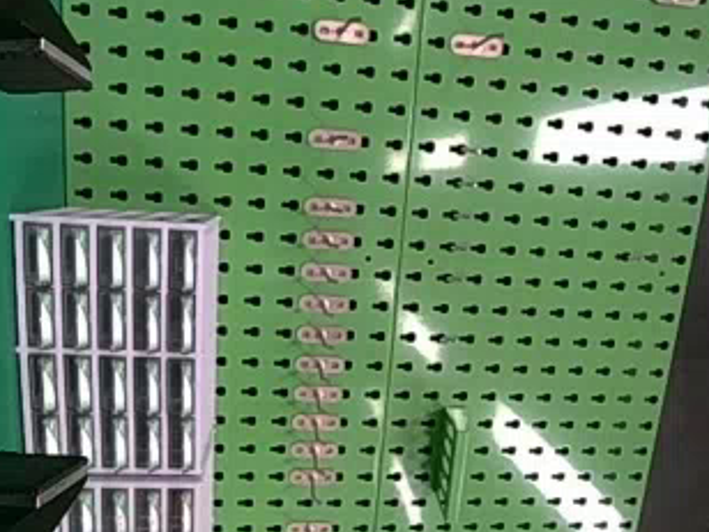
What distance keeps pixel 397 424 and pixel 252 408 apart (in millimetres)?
246

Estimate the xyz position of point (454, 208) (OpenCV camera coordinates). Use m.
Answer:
(0.154, -0.089, 0.777)

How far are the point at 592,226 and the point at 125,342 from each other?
71.8 centimetres

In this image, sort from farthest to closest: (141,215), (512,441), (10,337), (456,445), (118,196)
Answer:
(512,441) > (456,445) > (118,196) > (141,215) > (10,337)

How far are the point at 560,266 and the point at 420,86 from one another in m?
0.365

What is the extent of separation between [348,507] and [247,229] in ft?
1.654

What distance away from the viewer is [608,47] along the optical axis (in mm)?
767

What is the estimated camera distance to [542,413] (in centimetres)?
86.4

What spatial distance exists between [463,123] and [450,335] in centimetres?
33.1

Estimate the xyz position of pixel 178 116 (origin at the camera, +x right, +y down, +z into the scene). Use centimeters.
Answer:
(-25.1, -21.3, 69.7)

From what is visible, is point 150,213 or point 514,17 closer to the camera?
point 150,213

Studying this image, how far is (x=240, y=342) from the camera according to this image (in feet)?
2.520

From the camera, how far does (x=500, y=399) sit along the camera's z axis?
0.849 m

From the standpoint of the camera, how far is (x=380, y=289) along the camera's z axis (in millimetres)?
784

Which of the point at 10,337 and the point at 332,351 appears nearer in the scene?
the point at 10,337

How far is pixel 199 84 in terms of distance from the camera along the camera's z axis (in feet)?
2.275

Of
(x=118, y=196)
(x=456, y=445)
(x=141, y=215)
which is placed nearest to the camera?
(x=141, y=215)

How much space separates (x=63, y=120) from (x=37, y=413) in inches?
15.57

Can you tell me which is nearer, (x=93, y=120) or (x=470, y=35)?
(x=93, y=120)

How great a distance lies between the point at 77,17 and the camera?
25.84 inches

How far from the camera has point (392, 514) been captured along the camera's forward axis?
0.859 meters

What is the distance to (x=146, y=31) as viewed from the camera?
2.204 ft

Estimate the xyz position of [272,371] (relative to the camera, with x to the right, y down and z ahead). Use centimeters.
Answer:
(-13.0, 16.9, 78.4)
